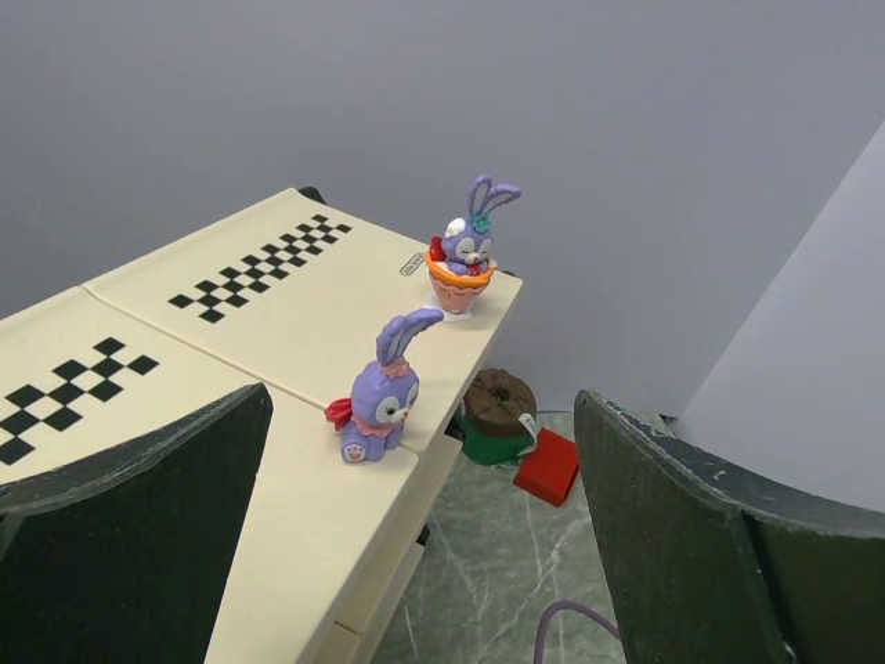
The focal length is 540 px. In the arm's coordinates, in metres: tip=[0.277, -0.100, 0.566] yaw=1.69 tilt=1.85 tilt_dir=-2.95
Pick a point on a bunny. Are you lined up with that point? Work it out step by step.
Bunny: pixel (369, 418)
Where the gripper would land if lowered straight down: (352, 624)
Gap right in the image: about -0.009 m (as if seen from straight overhead; perspective puts the point's pixel right of the landing spot)
Gap up in the image: about 0.079 m
Image right, in the arm's axes = (cos(yaw), sin(yaw)) = (cos(1.69), sin(1.69)) = (-0.119, 0.993)
Image up, in the arm's axes = (-sin(yaw), cos(yaw)) = (-0.993, -0.119)
Move = gap right * image right + gap up * image up = -0.009 * (-0.119, 0.993) + 0.079 * (-0.993, -0.119) = (-0.077, -0.018) m
Target = tip + move = (0.277, -0.100) + (-0.077, -0.018) = (0.200, -0.118) m
Distance to move = sqrt((-0.077)^2 + (-0.018)^2) = 0.079 m
Lined up (within 0.02 m)? 0.079 >= 0.02, so no
